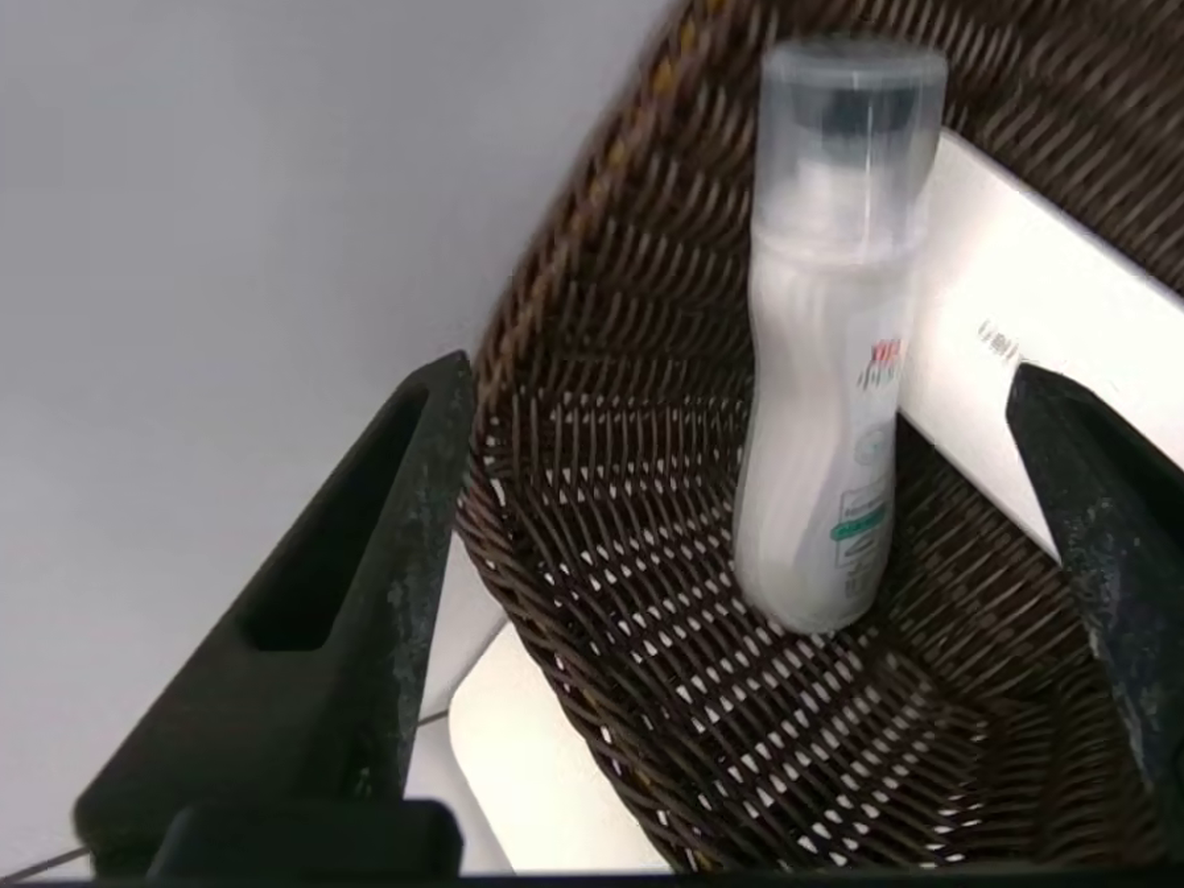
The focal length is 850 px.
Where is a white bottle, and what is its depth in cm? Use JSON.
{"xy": [854, 91], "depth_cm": 16.8}
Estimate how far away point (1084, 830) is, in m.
0.185
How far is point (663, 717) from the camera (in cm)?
21.9
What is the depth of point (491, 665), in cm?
41.5
